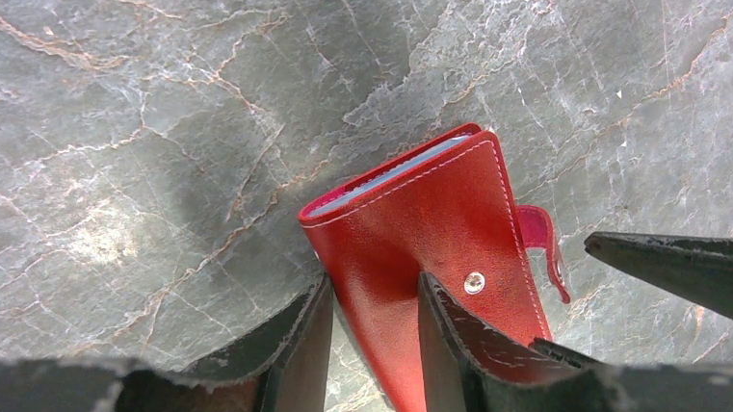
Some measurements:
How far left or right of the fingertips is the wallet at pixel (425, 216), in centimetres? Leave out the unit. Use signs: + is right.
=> 1.7
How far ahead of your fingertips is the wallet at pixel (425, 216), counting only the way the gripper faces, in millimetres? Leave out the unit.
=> 13
